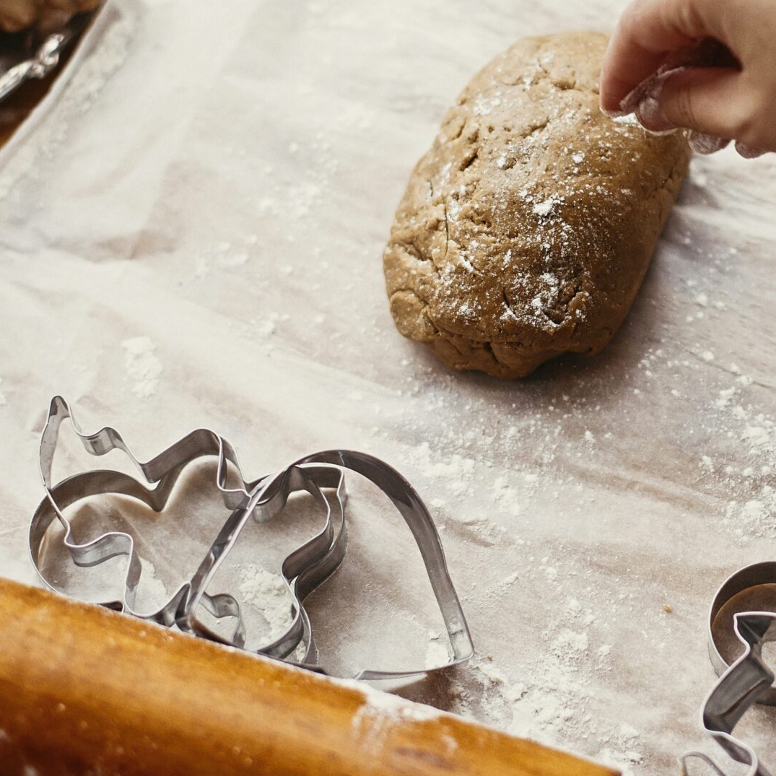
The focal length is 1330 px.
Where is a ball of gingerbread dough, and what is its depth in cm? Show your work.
Location: (531, 214)
Edge pixels: (457, 366), (605, 37)
Span in pixels = √((605 - 457)² + (366 - 37)²) = 361 px
Physical span ≈ 13.0 cm
Depth = focal length × physical span / span in pixels = 1330 × 13.0 / 361 = 47.9 cm
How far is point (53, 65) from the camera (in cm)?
53.0
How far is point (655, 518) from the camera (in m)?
0.470
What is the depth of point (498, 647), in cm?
45.4
